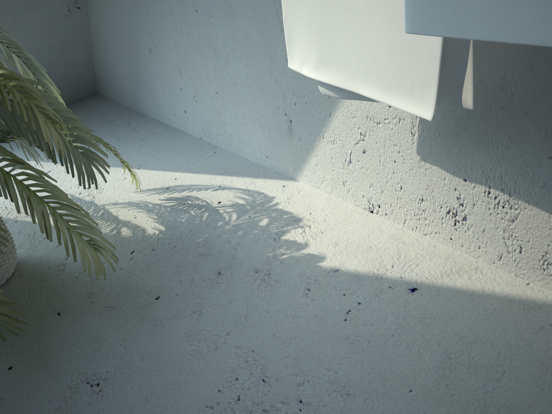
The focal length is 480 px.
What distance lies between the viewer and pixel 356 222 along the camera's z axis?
145 cm

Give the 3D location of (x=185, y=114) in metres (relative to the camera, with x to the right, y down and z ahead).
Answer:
(-0.41, -0.42, 2.18)

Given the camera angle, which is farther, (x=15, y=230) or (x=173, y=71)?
(x=173, y=71)

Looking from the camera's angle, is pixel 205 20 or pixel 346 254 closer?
pixel 346 254

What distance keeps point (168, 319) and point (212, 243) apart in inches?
12.3

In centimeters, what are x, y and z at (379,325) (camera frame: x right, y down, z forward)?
(24, 27, 111)

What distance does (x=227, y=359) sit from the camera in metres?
1.10

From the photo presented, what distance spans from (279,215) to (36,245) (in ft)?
2.78

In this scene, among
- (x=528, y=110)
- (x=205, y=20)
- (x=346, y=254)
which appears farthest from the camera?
(x=205, y=20)

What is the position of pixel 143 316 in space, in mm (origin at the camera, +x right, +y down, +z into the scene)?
(-352, 289, 1265)

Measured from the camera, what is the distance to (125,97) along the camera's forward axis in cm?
267

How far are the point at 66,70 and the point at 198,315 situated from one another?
208 cm

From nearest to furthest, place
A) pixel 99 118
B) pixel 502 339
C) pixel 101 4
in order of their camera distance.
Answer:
pixel 502 339 < pixel 101 4 < pixel 99 118

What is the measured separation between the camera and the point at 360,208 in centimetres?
150

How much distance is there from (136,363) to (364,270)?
616 millimetres

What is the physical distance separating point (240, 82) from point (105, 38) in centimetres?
118

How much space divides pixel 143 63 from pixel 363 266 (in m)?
1.56

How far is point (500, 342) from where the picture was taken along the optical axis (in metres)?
1.01

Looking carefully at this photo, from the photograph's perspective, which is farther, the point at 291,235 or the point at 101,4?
the point at 101,4

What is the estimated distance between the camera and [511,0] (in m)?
0.49

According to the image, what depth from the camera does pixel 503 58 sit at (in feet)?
3.07

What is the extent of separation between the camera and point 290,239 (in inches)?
56.5

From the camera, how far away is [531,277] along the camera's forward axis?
1130mm
